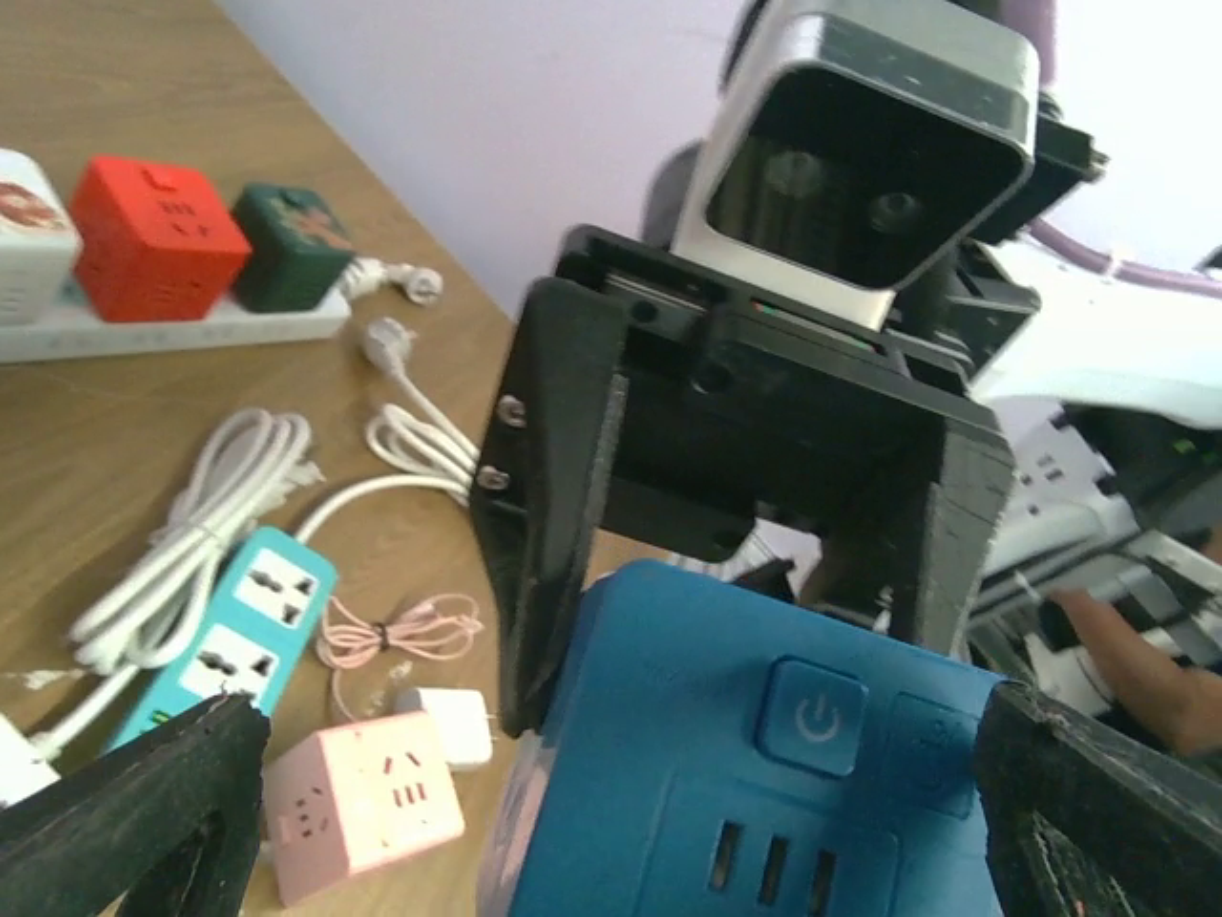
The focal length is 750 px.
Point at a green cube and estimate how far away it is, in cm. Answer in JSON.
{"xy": [302, 249], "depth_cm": 43.5}
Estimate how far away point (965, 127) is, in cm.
10.6
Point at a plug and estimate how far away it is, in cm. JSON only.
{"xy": [455, 707], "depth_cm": 40.8}
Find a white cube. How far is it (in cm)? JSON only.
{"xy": [41, 239], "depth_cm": 31.5}
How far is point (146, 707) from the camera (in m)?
0.30
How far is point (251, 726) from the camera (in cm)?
9.1
